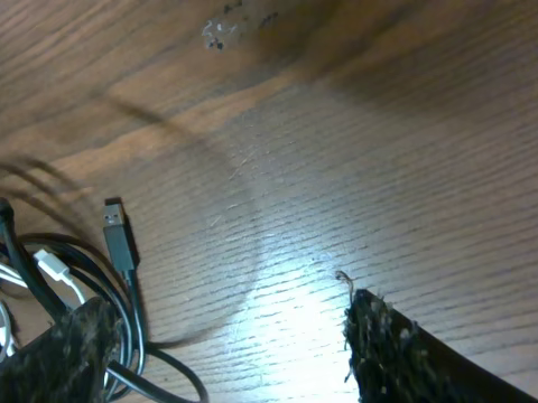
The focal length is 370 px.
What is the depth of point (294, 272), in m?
0.19
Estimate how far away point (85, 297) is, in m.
0.23
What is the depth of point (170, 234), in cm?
20.9
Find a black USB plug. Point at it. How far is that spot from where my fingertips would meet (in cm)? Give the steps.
Where the fingertips would meet: at (220, 333), depth ≈ 9.5 cm
Black USB plug: at (118, 230), depth ≈ 21.3 cm
Forward = object depth - fingertip depth = 21.3 - 9.5 = 11.8 cm
Right of the fingertips ≈ -6.0 cm
Down from the fingertips ≈ -1.7 cm
Distance = √(forward² + right² + down²) = √(11.8² + (-6.0)² + (-1.7)²) = 13.3 cm
